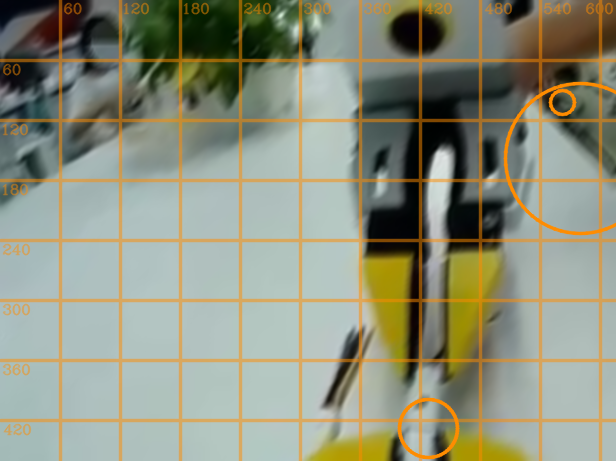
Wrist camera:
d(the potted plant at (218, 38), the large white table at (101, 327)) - 20 in
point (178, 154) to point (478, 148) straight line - 25 in
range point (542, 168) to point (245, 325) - 13 in
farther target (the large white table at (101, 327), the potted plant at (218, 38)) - The potted plant
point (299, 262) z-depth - 12 in
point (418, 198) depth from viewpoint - 7 in
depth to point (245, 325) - 10 in
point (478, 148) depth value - 6 in
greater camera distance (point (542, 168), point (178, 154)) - Point (178, 154)
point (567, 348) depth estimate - 7 in
